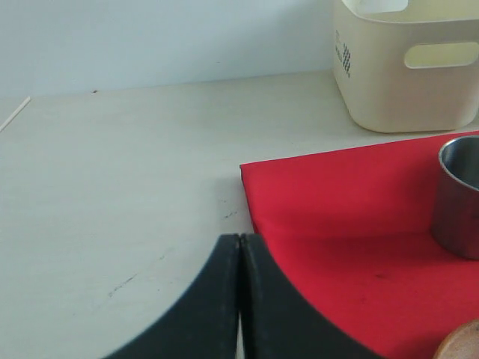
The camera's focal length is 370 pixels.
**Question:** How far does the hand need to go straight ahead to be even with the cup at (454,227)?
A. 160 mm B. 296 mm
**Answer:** A

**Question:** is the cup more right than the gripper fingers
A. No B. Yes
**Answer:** B

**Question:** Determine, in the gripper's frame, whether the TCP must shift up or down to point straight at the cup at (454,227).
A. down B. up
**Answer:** A

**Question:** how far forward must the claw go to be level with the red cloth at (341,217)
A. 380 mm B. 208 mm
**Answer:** B

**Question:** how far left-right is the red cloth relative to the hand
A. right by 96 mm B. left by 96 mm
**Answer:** A

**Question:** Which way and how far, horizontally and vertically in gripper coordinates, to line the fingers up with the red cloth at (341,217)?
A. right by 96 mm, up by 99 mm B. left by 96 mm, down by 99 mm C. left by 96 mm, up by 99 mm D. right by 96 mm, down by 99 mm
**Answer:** D

